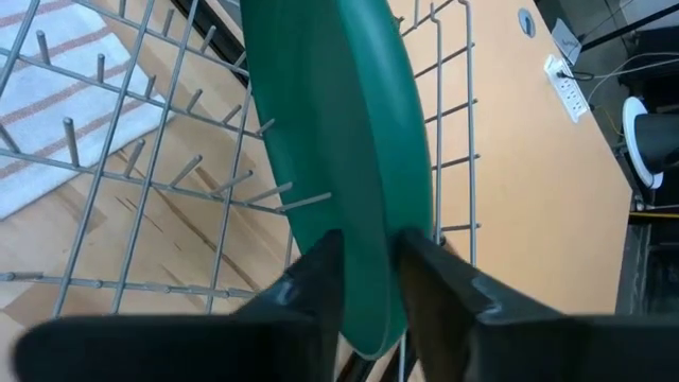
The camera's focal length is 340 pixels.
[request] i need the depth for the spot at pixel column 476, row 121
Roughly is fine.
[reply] Around 62 cm.
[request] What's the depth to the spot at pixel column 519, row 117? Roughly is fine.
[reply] The camera is 71 cm from the spot at pixel column 519, row 117.
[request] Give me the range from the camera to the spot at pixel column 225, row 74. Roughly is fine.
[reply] The depth is 36 cm.
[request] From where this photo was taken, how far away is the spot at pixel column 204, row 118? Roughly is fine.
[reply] Somewhere near 33 cm.
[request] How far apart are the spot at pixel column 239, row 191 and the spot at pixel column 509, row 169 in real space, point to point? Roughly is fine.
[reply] It's about 53 cm.
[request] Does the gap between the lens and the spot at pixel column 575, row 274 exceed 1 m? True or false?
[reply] False
